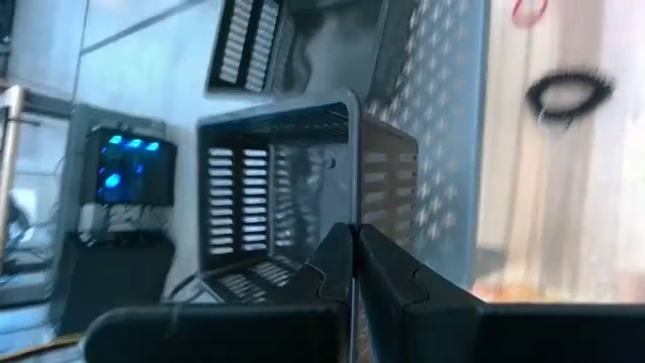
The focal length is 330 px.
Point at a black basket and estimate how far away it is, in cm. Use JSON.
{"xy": [307, 165], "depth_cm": 18.7}
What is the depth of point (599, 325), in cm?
3.5
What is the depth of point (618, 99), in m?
0.249
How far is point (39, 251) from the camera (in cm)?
229.5
